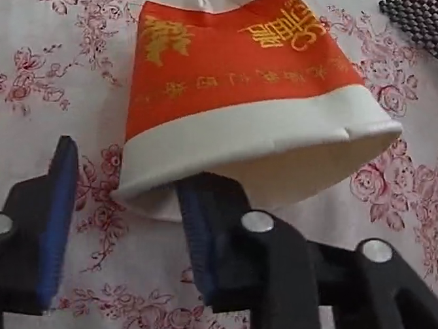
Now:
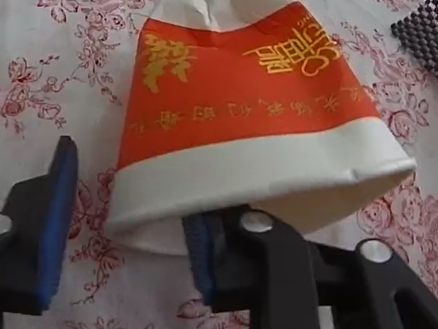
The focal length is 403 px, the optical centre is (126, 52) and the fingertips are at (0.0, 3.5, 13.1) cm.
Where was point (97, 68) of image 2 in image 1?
[98, 54]
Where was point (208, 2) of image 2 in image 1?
out of view
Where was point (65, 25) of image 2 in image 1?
[65, 16]
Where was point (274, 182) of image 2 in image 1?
[274, 139]
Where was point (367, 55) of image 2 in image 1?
[355, 35]
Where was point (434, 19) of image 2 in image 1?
out of view
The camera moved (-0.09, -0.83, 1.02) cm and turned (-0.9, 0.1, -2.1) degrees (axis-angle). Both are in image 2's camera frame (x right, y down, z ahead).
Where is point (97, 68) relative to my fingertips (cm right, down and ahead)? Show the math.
Match in image 1: (98, 54)
Lens distortion: small
Without the rotation = (98, 54) rotated by (0.9, -0.1, 2.1) degrees = (97, 47)
Disparity in y = 47 - 68 = -21 px
Pixels from centre = 47 - 52 = -5 px
Depth = (focal length * move down - pixels from centre * move ahead) / disparity = (403 * (-0.83) - (-5) * 1.02) / (-21) = (-334.49 - (-5.1)) / (-21) = -329.39 / (-21) = 15.7 cm
Right of the camera = (x - centre x) * depth / focal length = (97 - 126) * 15.7 / 403 = -1.1 cm
Down from the camera = (y - centre y) * depth / focal length = (68 - 52) * 15.7 / 403 = 0.6 cm
Offset = (right, down, depth) - fingertips = (-1.1, 0.6, 15.7) - (0.0, 3.5, 13.1) = (-1.1, -2.9, 2.6) cm
Would closing now pinch that exact spot? no
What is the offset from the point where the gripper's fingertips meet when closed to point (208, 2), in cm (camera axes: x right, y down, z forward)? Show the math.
Match in image 1: out of view, so can't triangulate
Depth ~ 13.7 cm
Right of the camera ~ 2.9 cm
Down from the camera ~ -1.8 cm
Offset = (right, down, depth) - fingertips = (2.9, -1.8, 13.7) - (0.0, 3.5, 13.1) = (2.9, -5.3, 0.6) cm
Would closing now pinch that exact spot? no
